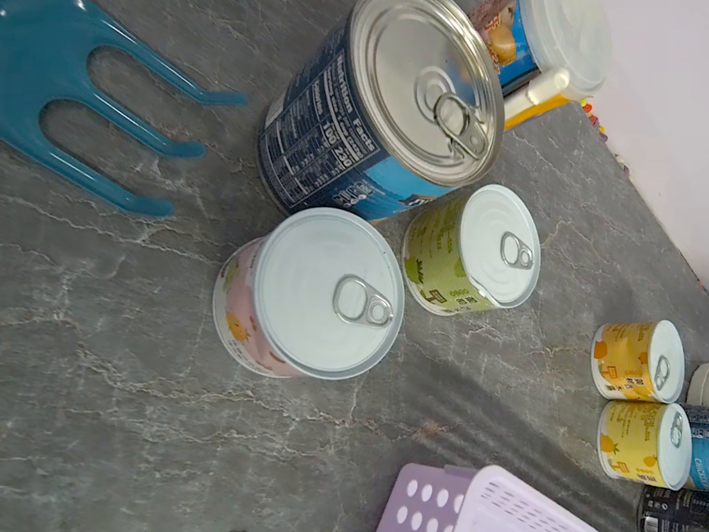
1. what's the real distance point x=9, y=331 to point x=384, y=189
~6.3 inches
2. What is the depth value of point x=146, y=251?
~9.7 inches
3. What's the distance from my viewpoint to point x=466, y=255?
~10.4 inches
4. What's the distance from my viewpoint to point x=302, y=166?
~9.2 inches
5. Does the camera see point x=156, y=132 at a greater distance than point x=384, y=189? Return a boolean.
true
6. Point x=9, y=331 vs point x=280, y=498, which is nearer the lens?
point x=9, y=331
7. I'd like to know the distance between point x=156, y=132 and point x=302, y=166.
~2.9 inches
